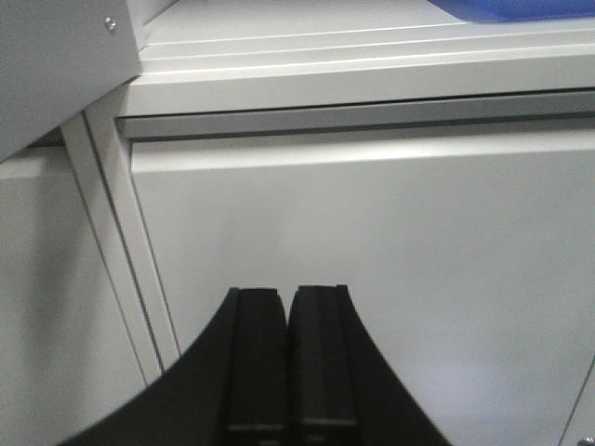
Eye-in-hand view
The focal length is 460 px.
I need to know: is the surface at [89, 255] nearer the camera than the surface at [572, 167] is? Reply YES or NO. NO
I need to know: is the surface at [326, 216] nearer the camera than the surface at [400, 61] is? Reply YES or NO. NO
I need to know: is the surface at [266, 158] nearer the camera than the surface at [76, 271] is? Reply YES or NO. YES
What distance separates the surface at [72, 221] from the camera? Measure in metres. around 0.383 metres
